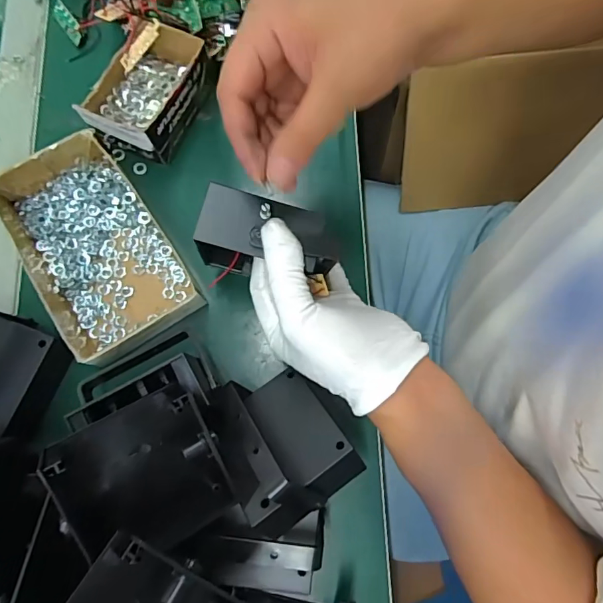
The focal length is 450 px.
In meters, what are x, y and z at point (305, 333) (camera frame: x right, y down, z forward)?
(0.003, 0.019, 0.268)

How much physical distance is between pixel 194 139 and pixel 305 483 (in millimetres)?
324

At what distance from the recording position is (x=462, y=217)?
54.3cm

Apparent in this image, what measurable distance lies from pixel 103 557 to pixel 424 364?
0.215 meters

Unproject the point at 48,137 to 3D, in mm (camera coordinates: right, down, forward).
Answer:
(-234, -152, 429)

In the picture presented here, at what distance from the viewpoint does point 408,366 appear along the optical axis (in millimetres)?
277

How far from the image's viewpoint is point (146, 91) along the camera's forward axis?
0.422 m

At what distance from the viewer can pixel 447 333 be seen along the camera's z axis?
425mm

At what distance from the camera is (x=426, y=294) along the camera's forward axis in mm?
526

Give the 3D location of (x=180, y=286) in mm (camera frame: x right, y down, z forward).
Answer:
(-103, -13, 392)

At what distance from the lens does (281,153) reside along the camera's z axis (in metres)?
0.254

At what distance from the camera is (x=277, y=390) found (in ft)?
1.123

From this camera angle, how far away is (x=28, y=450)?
1.161ft

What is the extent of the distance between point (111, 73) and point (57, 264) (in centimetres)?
17.7

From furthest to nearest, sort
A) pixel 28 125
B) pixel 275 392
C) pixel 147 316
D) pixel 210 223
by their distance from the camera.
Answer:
1. pixel 28 125
2. pixel 147 316
3. pixel 275 392
4. pixel 210 223

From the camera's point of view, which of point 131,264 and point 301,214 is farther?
point 131,264

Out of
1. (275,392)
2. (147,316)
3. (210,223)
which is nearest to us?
(210,223)

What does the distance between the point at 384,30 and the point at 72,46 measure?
0.352 metres

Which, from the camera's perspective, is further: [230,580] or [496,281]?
[496,281]

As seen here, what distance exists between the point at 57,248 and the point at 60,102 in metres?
0.147

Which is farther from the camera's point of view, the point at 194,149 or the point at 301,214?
the point at 194,149

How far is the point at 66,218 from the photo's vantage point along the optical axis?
0.399 meters

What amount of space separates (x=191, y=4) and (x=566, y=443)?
0.436 metres
